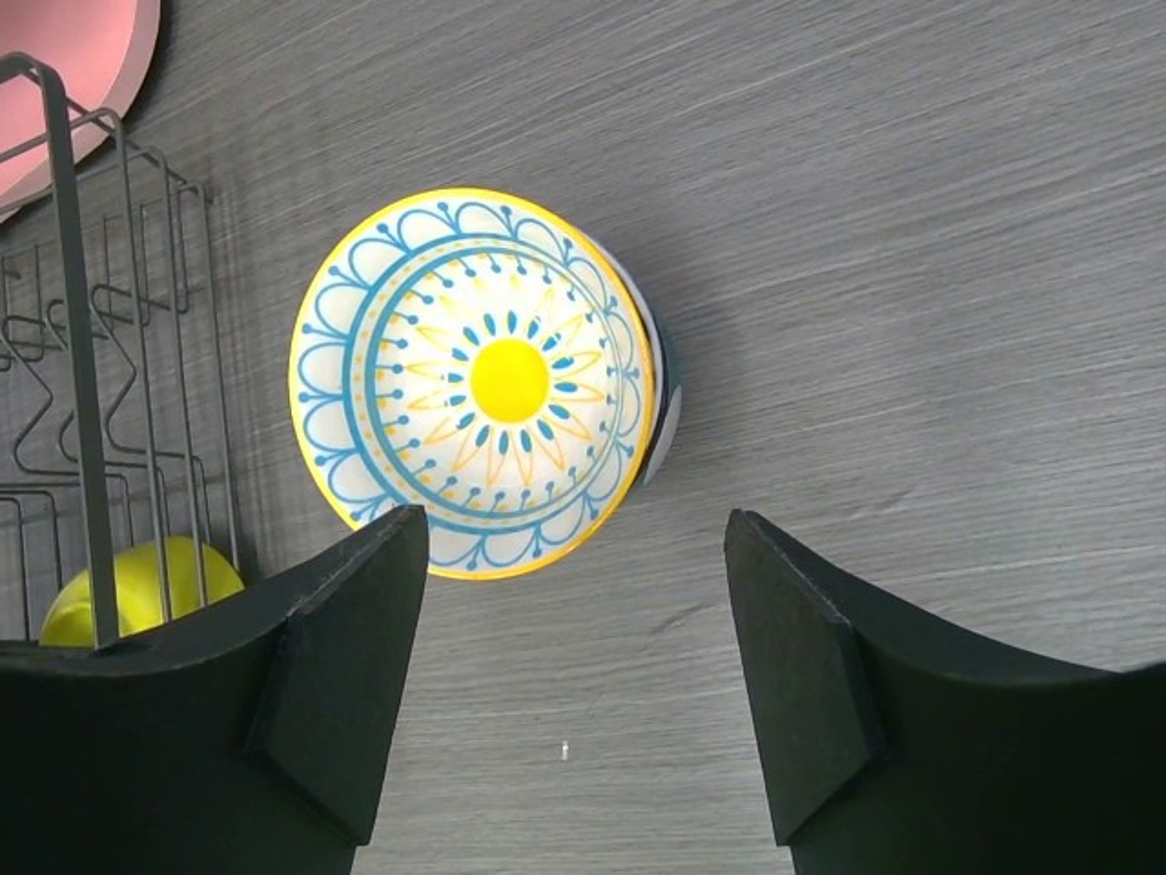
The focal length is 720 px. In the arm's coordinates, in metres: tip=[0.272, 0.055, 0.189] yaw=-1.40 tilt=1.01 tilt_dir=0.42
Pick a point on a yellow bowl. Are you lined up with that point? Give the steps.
Yellow bowl: at (66, 627)
Going straight down, the gripper lands at: (723, 510)
Offset right in the picture ≈ -0.321 m
Offset up in the picture ≈ -0.063 m
Picture right, in the arm's axes = (cos(yaw), sin(yaw)) = (cos(-1.40), sin(-1.40)) = (0.170, -0.985)
Picture up, in the arm's axes = (-sin(yaw), cos(yaw)) = (0.985, 0.170)
Move = offset right * picture right + offset up * picture up = -0.321 * (0.170, -0.985) + (-0.063) * (0.985, 0.170) = (-0.117, 0.305) m
New position = tip + move = (0.272, 0.055) + (-0.117, 0.305) = (0.155, 0.360) m
Distance to move = sqrt((-0.117)^2 + 0.305^2) = 0.327 m
Lined up (within 0.02 m)? 0.327 >= 0.02, so no
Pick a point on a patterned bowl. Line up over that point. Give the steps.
Patterned bowl: at (470, 381)
Going straight down, the gripper lands at: (723, 510)
Offset right in the picture ≈ -0.080 m
Offset up in the picture ≈ 0.048 m
Picture right, in the arm's axes = (cos(yaw), sin(yaw)) = (cos(-1.40), sin(-1.40)) = (0.170, -0.985)
Picture up, in the arm's axes = (-sin(yaw), cos(yaw)) = (0.985, 0.170)
Move = offset right * picture right + offset up * picture up = -0.080 * (0.170, -0.985) + 0.048 * (0.985, 0.170) = (0.034, 0.087) m
New position = tip + move = (0.272, 0.055) + (0.034, 0.087) = (0.306, 0.142) m
Distance to move = sqrt(0.034^2 + 0.087^2) = 0.093 m
Lined up before moving (within 0.02 m)? 0.093 >= 0.02, so no
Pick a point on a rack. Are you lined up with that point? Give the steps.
Rack: at (115, 442)
Going straight down, the gripper lands at: (723, 510)
Offset right in the picture ≈ -0.374 m
Offset up in the picture ≈ 0.036 m
Picture right, in the arm's axes = (cos(yaw), sin(yaw)) = (cos(-1.40), sin(-1.40)) = (0.170, -0.985)
Picture up, in the arm's axes = (-sin(yaw), cos(yaw)) = (0.985, 0.170)
Move = offset right * picture right + offset up * picture up = -0.374 * (0.170, -0.985) + 0.036 * (0.985, 0.170) = (-0.028, 0.375) m
New position = tip + move = (0.272, 0.055) + (-0.028, 0.375) = (0.244, 0.430) m
Distance to move = sqrt((-0.028)^2 + 0.375^2) = 0.376 m
Lined up (within 0.02 m)? 0.376 >= 0.02, so no
